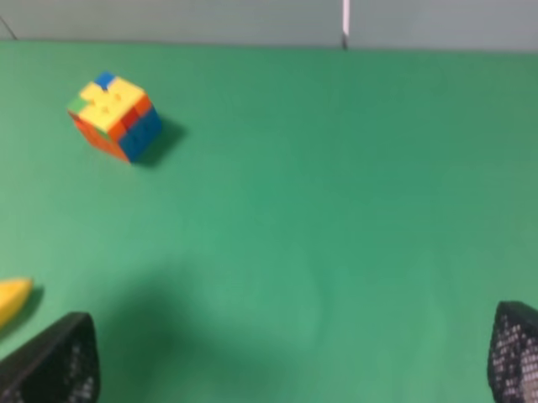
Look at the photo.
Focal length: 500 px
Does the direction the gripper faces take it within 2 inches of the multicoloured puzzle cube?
no

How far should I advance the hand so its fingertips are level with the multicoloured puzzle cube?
The multicoloured puzzle cube: 14 inches.

